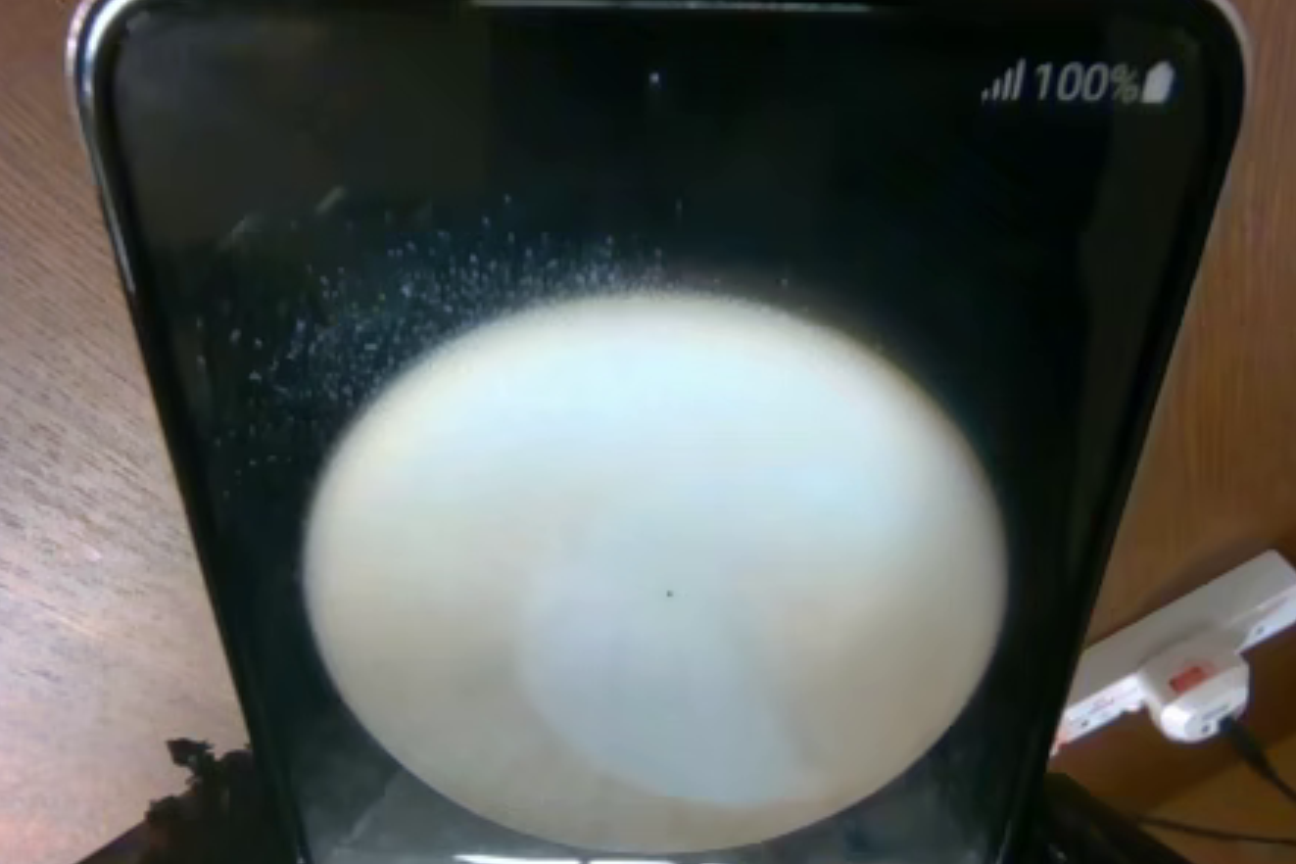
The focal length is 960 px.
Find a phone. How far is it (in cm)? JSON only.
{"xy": [897, 151], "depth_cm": 6.1}
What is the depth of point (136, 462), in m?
0.244
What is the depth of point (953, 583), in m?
0.075
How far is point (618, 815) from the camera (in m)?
0.088
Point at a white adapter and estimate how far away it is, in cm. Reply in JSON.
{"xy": [1168, 668], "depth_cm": 49.8}
